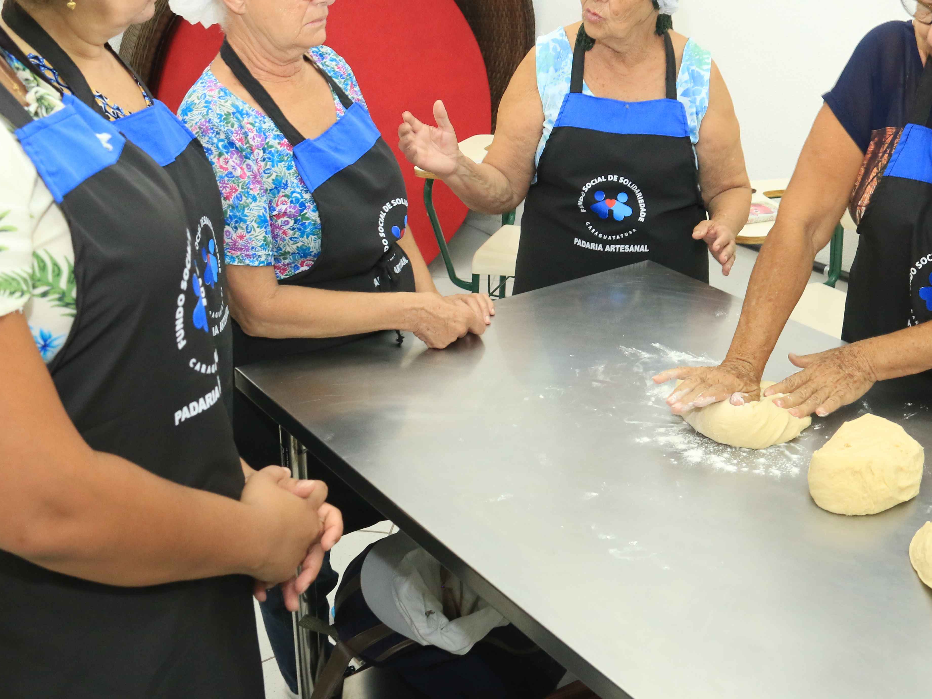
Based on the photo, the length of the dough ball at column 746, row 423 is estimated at 0.16 meters.
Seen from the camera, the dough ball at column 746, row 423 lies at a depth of 1.78 meters.
